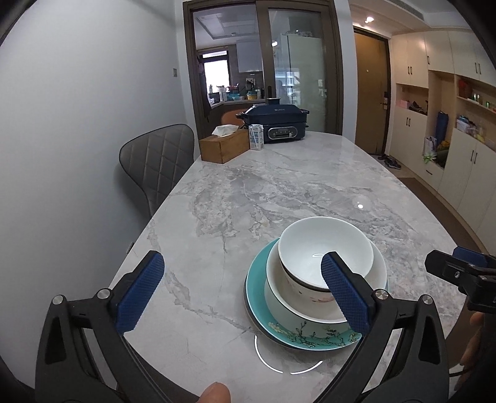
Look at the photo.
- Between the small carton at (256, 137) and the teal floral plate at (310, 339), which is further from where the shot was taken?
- The small carton, it's more distant.
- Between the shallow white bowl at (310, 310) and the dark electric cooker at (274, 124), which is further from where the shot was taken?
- The dark electric cooker, it's more distant.
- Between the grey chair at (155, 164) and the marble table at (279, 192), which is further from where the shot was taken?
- The grey chair, it's more distant.
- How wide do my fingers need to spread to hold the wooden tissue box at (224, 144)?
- That'd be about 9.8 cm.
